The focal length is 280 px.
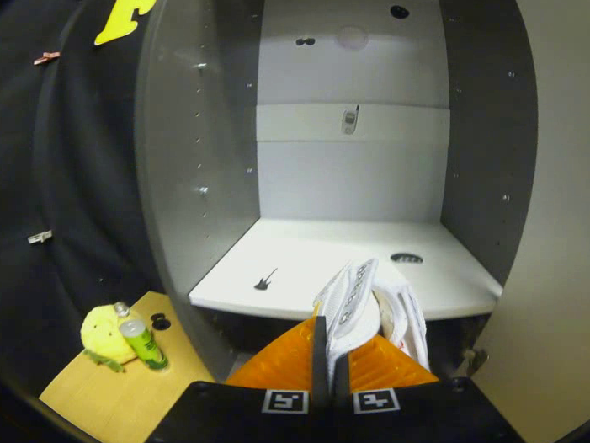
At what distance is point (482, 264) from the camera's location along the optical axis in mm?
301

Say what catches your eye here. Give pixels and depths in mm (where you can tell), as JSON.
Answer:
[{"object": "light wooden table", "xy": [123, 393]}, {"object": "white shoe", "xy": [363, 305]}, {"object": "green bottle", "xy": [143, 343], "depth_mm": 413}, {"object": "white bottom shelf", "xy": [291, 267], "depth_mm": 337}, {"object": "shoe cabinet", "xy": [211, 141], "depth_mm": 317}, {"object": "yellow plush toy", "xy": [104, 336]}]

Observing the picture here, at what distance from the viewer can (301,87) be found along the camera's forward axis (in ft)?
1.418

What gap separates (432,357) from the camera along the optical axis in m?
0.349

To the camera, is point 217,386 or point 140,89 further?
point 140,89

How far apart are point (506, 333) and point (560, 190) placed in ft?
0.556

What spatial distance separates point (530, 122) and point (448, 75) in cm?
27.0

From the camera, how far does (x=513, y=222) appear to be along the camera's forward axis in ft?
0.757

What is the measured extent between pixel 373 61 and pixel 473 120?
0.702ft

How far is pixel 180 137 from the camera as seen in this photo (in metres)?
0.249

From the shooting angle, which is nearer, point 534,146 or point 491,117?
point 534,146

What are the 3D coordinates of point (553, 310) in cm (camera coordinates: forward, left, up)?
(13.4, -19.8, -8.9)

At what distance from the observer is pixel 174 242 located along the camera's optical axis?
25.4cm

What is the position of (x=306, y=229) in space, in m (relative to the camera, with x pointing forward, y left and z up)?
(0.474, -0.020, -0.016)

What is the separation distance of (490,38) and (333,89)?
0.283 meters

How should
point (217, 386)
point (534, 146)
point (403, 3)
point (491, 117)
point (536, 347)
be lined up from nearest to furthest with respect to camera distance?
point (217, 386), point (536, 347), point (534, 146), point (491, 117), point (403, 3)

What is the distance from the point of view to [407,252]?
0.364 metres

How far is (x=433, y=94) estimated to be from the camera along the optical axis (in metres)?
0.391
